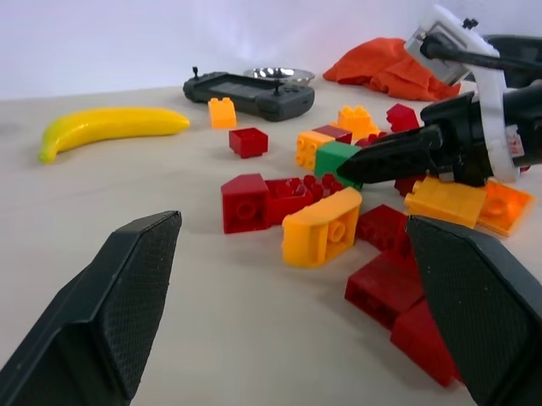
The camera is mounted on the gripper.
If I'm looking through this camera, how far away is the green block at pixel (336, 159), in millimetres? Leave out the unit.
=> 292
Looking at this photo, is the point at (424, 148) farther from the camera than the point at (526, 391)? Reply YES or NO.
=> YES.
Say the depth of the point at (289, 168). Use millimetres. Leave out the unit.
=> 347
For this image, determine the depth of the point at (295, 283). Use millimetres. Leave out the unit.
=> 210
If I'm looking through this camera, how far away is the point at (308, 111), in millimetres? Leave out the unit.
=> 555
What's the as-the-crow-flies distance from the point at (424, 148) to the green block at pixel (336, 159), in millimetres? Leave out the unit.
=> 79
